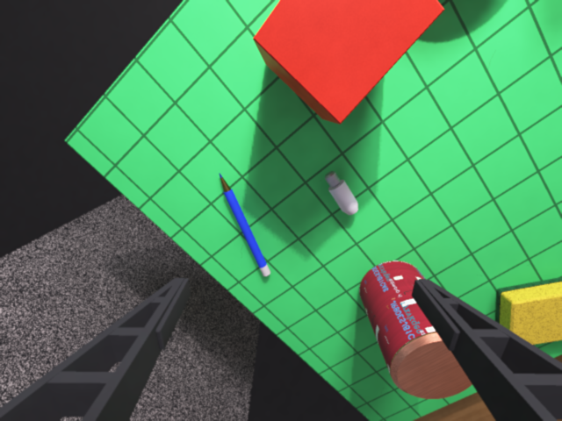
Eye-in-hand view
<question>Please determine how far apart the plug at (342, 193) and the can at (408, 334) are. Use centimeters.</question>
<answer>Roughly 13.2 centimetres</answer>
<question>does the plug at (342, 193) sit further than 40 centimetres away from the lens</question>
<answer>No</answer>
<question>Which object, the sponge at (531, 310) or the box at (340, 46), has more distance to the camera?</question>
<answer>The sponge</answer>
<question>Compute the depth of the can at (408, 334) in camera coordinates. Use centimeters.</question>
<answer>Roughly 21.1 centimetres</answer>
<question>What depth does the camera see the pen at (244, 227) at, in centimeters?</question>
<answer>Roughly 28.0 centimetres</answer>
